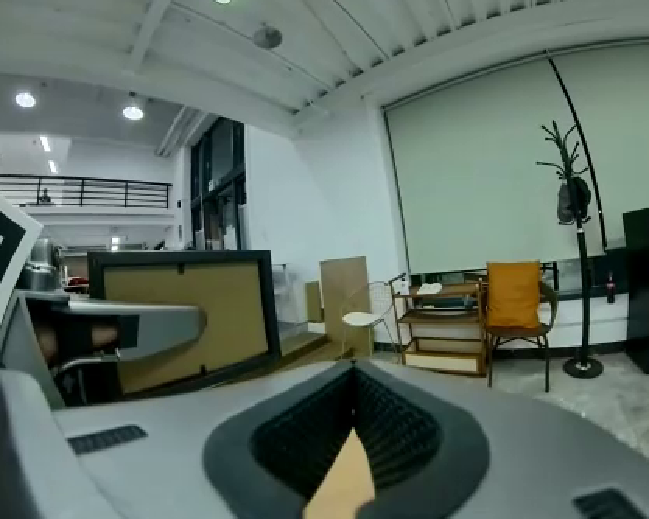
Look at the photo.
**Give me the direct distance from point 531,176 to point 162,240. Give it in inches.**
It comes to 328.3 in.

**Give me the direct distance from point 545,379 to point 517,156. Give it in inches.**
It comes to 69.3 in.

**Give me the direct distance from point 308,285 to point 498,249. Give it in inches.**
It comes to 83.3 in.

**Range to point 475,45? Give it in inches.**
Approximately 52.2 in.

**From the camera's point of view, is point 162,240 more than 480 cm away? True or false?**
True.

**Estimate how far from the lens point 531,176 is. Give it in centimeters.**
143.6 cm, roughly.

